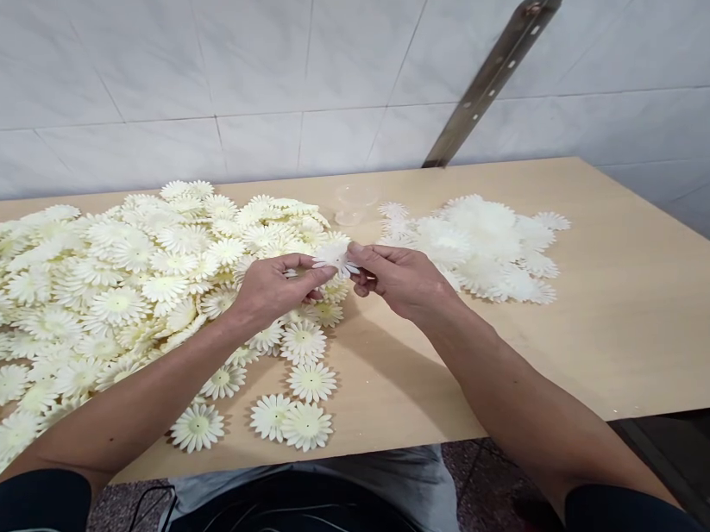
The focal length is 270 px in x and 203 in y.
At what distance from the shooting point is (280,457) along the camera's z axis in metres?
0.26

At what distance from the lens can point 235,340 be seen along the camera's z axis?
0.24 metres

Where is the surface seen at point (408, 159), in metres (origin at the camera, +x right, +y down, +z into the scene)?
(0.106, -0.308, 0.669)

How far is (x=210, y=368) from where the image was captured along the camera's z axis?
24.1 cm

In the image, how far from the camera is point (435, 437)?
322mm

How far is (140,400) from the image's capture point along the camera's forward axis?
188mm

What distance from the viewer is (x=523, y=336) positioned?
1.425 ft

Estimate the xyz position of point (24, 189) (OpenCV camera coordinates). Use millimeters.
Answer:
(-644, -210, 379)

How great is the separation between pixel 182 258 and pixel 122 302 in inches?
3.88

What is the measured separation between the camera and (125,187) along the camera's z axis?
1.525 ft

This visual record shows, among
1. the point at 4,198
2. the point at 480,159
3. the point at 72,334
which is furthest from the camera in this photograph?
the point at 480,159

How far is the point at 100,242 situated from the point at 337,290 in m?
0.32

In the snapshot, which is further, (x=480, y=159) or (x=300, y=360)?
(x=480, y=159)

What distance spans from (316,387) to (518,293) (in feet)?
1.13

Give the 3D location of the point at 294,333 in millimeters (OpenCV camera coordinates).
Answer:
(-78, 117, 340)

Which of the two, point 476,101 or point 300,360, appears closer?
point 300,360

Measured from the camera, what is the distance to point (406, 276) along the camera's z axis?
289 millimetres

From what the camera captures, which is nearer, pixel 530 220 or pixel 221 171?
pixel 221 171

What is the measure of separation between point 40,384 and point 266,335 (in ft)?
0.92

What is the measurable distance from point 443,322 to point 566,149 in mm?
736

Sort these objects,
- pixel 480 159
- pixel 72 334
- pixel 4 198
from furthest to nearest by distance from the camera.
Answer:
pixel 480 159, pixel 4 198, pixel 72 334

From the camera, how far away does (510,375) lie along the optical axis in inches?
11.70

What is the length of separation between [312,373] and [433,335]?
15.1cm
